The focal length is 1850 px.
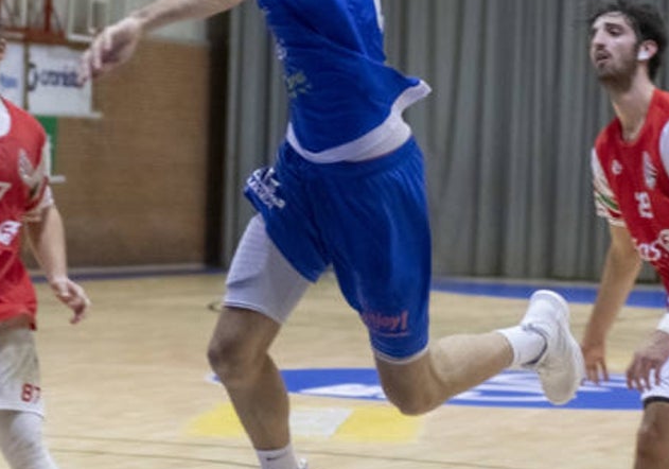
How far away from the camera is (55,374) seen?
1345 centimetres

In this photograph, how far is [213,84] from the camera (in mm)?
26975

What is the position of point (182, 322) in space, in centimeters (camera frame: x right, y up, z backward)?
(-147, -85, -1800)

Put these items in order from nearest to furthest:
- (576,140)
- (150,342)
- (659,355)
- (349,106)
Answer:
(659,355), (349,106), (150,342), (576,140)

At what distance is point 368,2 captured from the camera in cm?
567

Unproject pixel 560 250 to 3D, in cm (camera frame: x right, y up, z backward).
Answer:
(308, -22, -2521)

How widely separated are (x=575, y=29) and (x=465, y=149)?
2372 millimetres

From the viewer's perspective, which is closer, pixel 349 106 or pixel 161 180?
pixel 349 106

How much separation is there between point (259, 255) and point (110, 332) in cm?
1101

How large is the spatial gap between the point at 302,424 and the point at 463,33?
1508cm

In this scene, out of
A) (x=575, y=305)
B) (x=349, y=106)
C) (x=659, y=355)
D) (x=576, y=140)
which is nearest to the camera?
(x=659, y=355)

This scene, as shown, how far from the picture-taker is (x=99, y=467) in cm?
944

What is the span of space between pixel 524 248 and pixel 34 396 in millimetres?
19644

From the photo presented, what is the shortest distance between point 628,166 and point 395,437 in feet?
13.9

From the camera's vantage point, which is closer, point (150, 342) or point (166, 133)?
point (150, 342)

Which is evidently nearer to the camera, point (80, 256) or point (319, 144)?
point (319, 144)

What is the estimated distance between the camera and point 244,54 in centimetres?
2629

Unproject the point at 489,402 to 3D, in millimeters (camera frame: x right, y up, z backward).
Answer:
(1033, -1120, -12396)

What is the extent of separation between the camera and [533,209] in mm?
25326

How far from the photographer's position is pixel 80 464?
31.2 feet

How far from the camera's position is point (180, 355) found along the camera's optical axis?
14903 millimetres

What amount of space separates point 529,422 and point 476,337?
17.3ft

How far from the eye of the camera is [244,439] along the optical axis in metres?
10.4
